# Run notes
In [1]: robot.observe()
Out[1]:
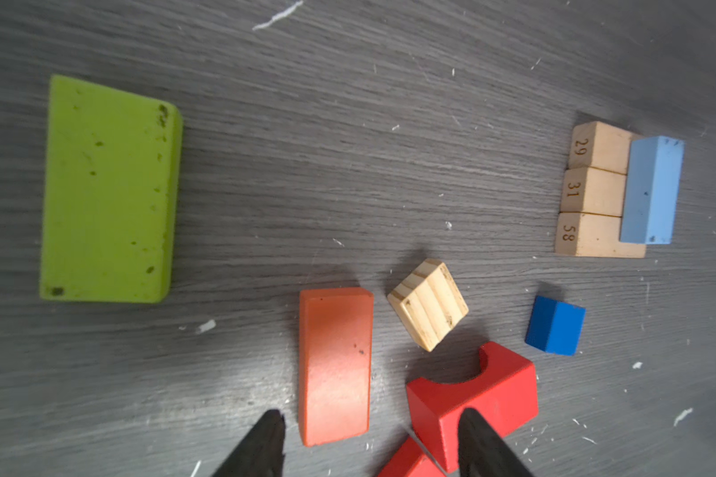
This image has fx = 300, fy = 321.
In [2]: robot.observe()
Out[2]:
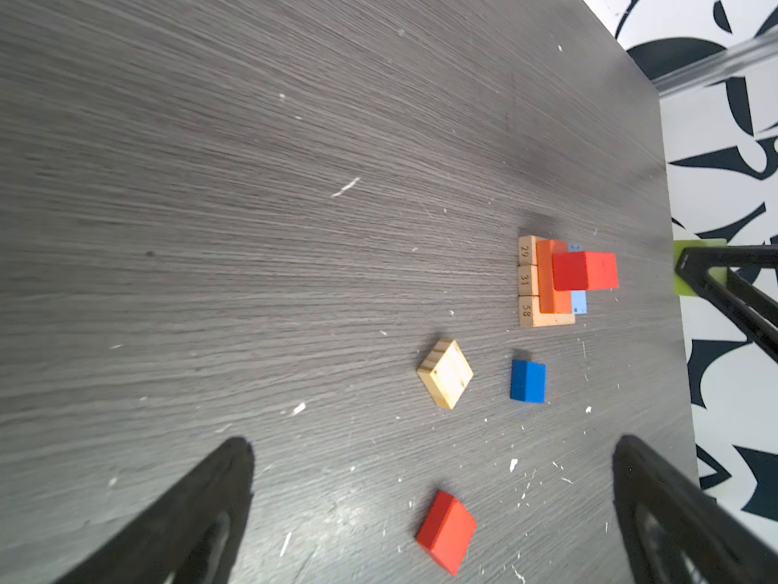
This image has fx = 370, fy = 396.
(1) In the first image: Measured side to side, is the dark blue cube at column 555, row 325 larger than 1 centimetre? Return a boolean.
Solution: true
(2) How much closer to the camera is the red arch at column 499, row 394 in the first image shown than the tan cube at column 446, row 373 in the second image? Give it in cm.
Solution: 10 centimetres
